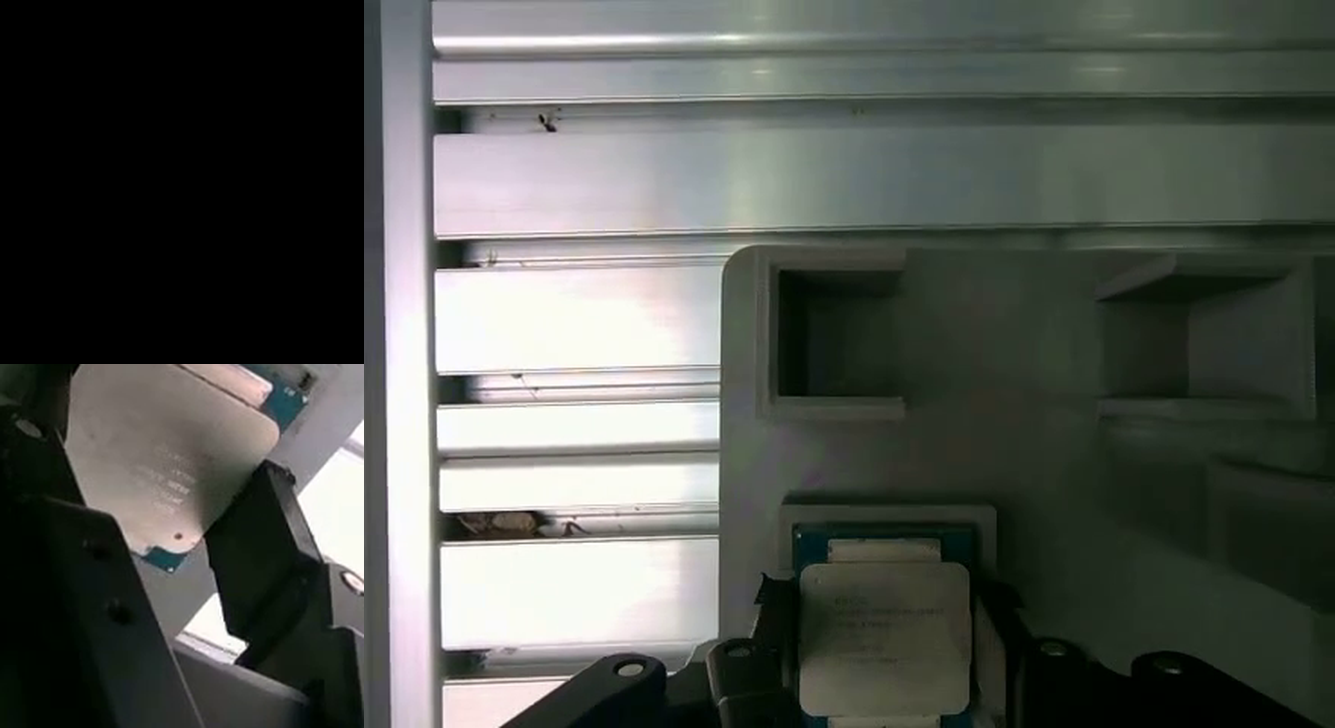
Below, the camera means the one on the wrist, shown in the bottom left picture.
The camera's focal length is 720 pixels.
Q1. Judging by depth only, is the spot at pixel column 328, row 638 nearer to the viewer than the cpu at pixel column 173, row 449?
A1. Yep.

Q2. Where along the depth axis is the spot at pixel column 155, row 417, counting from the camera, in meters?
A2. 0.142 m.

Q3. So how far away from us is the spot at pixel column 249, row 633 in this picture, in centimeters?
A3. 13.7 cm.

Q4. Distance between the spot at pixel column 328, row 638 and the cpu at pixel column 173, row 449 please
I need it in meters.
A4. 0.055 m.

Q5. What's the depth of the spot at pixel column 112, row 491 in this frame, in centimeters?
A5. 15.2 cm.

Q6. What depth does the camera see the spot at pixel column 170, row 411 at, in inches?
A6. 5.6 in.

